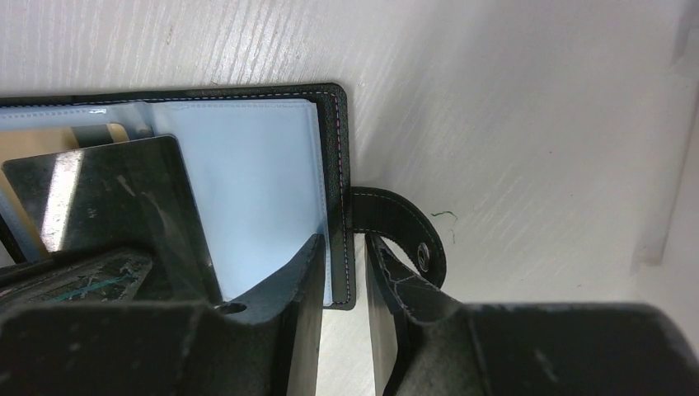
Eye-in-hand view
Need depth of point (96, 148) from the camera. Tell me briefly.
Answer: 0.133 m.
Need depth of point (303, 262) from the camera. Tell me briefly.
Answer: 0.107 m.
Need depth of point (130, 97) from the camera. Tell me briefly.
Answer: 0.133 m.
Need depth of point (423, 298) from the camera. Tell me briefly.
Answer: 0.080 m.
Need depth of point (269, 182) from the camera. Tell me briefly.
Answer: 0.142 m.
Need depth of point (672, 256) from the camera. Tell me briefly.
Answer: 0.149 m.
In three-dimensional space, how far apart are point (43, 19) and point (269, 182)? Tell me briefly.
Answer: Approximately 0.096 m.
Please compute the straight-line distance between point (672, 256) and point (96, 148). Answer in a sentence.
Answer: My estimate is 0.236 m.
